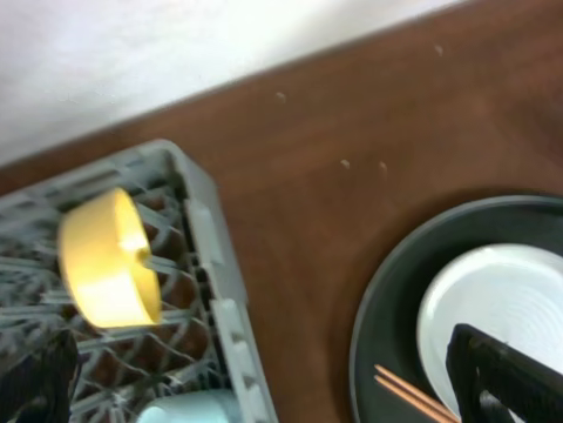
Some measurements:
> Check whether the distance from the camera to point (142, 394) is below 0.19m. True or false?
false
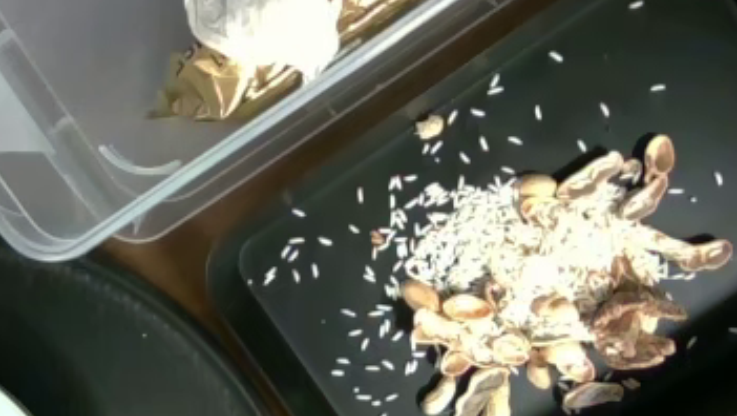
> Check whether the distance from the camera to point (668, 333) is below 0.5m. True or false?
true
